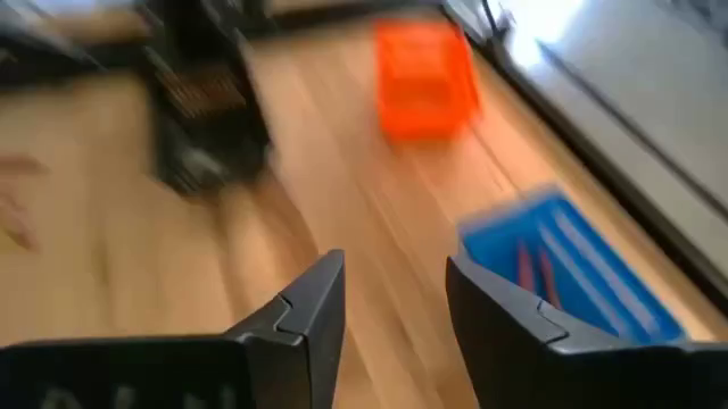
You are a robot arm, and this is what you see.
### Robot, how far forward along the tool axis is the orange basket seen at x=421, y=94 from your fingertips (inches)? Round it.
16

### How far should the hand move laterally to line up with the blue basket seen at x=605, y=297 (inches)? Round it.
right: 8

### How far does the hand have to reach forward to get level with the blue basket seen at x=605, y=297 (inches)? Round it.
7

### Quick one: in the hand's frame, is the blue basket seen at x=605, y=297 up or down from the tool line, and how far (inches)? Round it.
down: 5

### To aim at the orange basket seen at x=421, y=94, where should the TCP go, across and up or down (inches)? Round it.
right: 2 and up: 1

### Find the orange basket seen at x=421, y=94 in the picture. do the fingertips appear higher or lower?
lower

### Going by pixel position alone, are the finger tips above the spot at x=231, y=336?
yes

